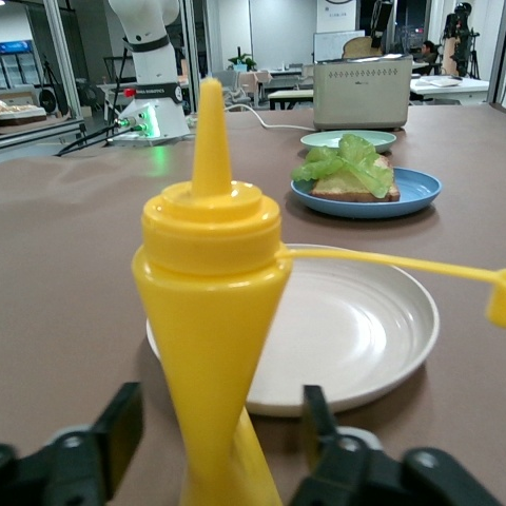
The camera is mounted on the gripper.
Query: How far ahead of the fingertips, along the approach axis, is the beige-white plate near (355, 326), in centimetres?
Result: roughly 12.8 centimetres
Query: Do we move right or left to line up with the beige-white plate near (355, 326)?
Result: right
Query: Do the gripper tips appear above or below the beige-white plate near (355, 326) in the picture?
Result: below
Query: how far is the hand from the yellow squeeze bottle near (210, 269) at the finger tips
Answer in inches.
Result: roughly 3.5 inches
